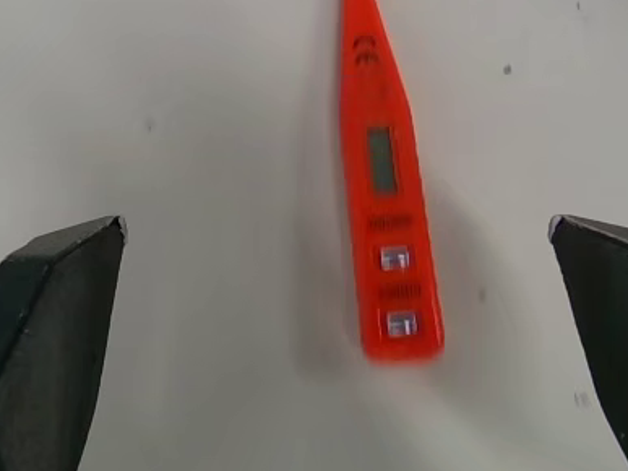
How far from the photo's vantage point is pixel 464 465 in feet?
0.43

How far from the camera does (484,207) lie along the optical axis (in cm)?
14.5

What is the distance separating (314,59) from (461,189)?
1.87 inches

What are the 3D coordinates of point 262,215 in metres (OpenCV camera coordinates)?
(-0.012, -0.005, 0.145)

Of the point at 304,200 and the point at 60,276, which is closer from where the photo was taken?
the point at 60,276

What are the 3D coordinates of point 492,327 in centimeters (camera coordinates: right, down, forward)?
(3.8, 1.9, 13.8)

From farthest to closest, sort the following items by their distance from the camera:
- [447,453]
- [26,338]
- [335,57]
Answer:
1. [335,57]
2. [447,453]
3. [26,338]

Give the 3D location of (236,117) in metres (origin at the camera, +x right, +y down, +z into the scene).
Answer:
(-0.019, -0.028, 0.151)

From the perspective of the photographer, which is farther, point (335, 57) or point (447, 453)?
point (335, 57)

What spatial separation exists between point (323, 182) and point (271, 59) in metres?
0.04

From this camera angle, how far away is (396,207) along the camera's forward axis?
13.6 cm

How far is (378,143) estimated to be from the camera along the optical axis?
0.463 feet

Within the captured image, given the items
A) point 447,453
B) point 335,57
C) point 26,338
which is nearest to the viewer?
point 26,338

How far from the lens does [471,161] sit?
0.15 m

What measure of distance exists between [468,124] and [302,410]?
0.245 feet

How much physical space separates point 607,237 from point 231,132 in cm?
9.0

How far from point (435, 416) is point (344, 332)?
2.5 cm

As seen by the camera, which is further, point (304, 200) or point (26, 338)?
point (304, 200)

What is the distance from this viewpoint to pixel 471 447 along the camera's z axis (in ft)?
0.43

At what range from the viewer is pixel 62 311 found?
0.245ft

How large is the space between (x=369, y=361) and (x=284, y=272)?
0.086ft

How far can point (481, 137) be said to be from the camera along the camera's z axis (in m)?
0.15

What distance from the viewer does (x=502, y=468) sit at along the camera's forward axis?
0.13 m
